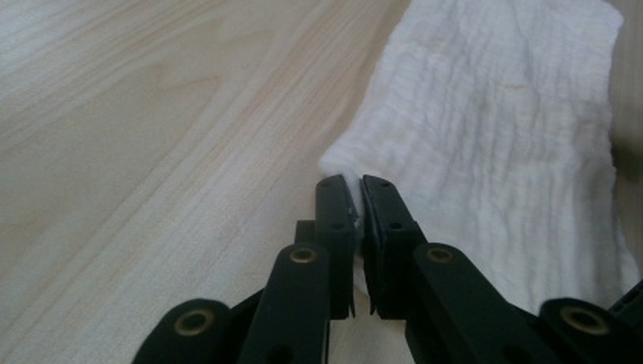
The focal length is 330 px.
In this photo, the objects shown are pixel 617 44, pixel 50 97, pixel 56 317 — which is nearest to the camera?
pixel 56 317

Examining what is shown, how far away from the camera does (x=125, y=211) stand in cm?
10.7

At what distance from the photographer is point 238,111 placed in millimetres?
137

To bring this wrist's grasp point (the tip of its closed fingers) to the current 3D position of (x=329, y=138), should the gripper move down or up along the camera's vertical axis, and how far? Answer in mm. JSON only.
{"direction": "up", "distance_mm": 26}

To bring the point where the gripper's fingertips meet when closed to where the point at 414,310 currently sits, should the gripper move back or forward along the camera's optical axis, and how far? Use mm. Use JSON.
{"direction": "back", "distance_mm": 42}

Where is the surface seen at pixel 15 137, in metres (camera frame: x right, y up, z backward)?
(-0.102, 0.015, -0.109)

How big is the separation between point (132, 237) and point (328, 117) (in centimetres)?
9.0

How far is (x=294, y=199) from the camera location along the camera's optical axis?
0.125 meters

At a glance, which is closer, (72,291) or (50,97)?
(72,291)

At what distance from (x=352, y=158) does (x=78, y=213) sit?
0.092 metres

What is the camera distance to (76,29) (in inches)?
5.30

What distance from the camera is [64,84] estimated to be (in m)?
0.122

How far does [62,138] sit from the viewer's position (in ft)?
0.370

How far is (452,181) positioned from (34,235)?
0.485 feet

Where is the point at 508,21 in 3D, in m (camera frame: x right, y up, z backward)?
(0.124, 0.106, -0.216)

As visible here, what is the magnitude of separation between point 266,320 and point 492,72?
19.9 centimetres

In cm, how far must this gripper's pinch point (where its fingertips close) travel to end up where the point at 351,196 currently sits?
1.9

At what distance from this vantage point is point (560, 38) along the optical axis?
8.93 inches

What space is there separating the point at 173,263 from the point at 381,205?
68mm

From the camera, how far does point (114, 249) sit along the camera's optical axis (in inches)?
3.99

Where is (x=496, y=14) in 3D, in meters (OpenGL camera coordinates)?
(0.116, 0.112, -0.217)

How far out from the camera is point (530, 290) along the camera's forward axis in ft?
0.389

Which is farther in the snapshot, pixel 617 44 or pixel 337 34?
pixel 617 44

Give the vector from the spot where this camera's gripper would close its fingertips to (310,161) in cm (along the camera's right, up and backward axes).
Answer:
(-1.4, 1.6, -2.0)

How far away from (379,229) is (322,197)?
2.0 cm

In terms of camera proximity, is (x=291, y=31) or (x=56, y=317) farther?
(x=291, y=31)

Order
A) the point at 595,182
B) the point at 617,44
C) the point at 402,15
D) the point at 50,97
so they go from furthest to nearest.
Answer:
the point at 617,44 > the point at 402,15 > the point at 595,182 > the point at 50,97
